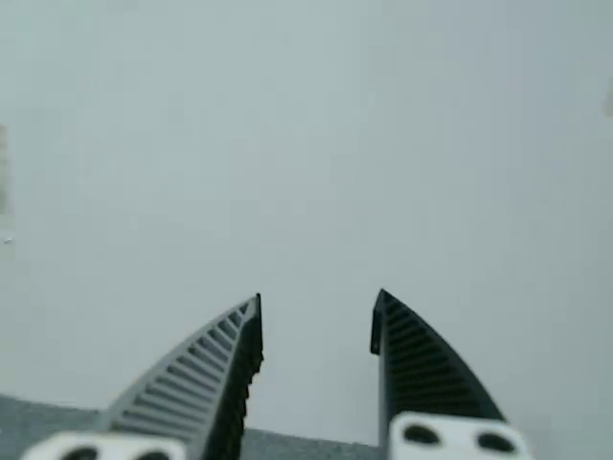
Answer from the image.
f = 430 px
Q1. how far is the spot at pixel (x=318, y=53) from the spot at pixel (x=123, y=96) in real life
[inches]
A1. About 7.1 in.

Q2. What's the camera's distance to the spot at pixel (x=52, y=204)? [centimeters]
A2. About 42.6 cm.

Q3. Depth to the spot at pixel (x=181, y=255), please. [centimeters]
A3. About 43.2 cm.

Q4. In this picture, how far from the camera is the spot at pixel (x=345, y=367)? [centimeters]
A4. About 45.3 cm.

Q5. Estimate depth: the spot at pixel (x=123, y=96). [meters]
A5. About 0.395 m.

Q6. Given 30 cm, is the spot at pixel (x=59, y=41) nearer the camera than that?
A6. No.

